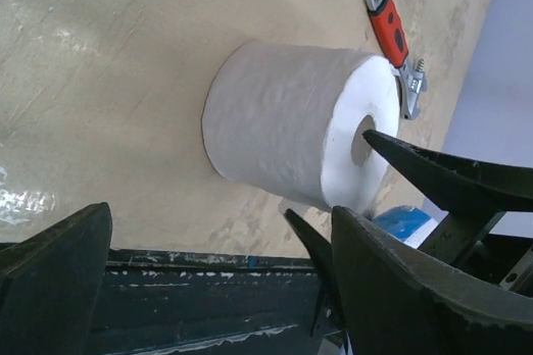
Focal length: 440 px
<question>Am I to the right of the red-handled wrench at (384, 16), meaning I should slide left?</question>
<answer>No</answer>
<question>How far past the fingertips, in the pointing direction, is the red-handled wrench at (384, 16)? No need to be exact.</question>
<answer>33 cm</answer>
